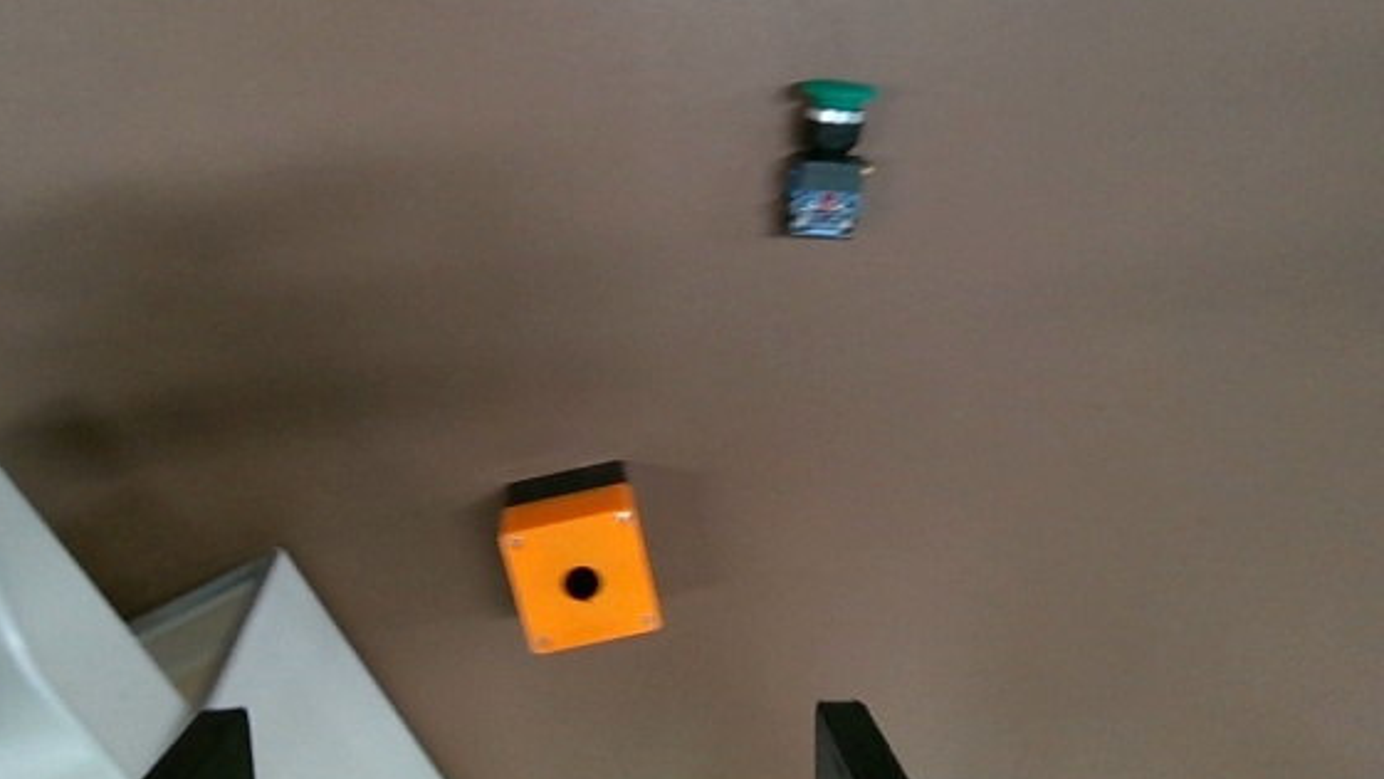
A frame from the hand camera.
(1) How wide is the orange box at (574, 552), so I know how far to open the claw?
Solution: About 7.6 cm.
